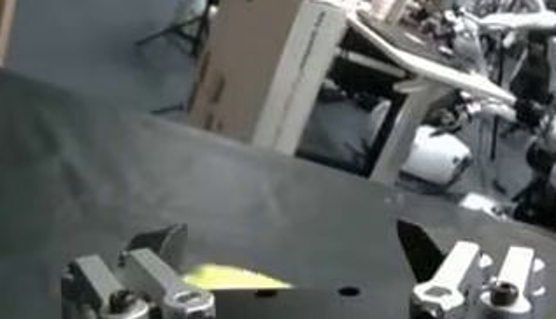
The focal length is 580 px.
What's the camera depth reading for the spot at (204, 25) (feet)? It's roughly 11.8 feet from the lens.
Find the real distance, not the image one, between the spot at (276, 107) and the spot at (339, 72). In feet, please. Just about 10.1 feet.
Quick one: depth of the spot at (155, 32) (feet)? Estimated at 11.9 feet.
